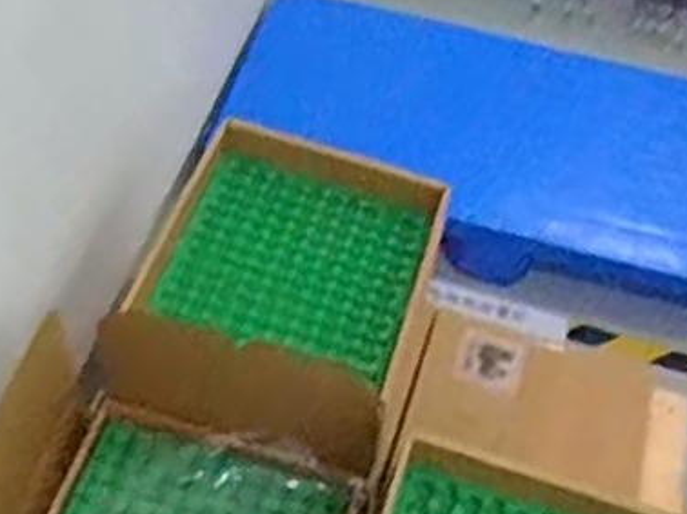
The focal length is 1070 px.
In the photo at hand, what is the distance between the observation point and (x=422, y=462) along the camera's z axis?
3.826ft

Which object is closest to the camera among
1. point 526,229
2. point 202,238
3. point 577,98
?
point 202,238

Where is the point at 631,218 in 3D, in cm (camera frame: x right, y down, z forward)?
(54.3, -7.1, 207.2)

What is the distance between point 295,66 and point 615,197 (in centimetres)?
72.3

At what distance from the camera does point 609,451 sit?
1.59 m

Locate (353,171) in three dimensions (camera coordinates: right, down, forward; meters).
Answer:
(0.013, -0.114, 1.446)

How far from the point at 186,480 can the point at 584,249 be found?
1.02 m

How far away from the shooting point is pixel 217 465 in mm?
1187

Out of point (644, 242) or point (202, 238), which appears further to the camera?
point (644, 242)

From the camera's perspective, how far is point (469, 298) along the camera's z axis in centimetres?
196.3

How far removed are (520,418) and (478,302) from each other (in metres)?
0.43

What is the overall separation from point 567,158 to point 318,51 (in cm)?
58.3

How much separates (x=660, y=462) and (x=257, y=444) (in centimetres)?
72.0

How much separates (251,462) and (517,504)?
295mm

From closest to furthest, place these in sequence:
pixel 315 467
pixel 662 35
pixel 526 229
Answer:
pixel 315 467
pixel 526 229
pixel 662 35

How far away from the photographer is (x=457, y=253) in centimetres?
194.7

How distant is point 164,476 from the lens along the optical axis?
3.856ft

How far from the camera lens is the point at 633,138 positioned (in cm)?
218.2

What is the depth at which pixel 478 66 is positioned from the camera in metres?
2.25

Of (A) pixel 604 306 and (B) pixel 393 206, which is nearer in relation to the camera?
(B) pixel 393 206

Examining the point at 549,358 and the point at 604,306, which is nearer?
the point at 549,358

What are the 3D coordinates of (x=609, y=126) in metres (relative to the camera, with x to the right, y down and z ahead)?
(0.529, -0.260, 2.188)

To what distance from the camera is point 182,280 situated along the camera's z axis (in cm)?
135.8
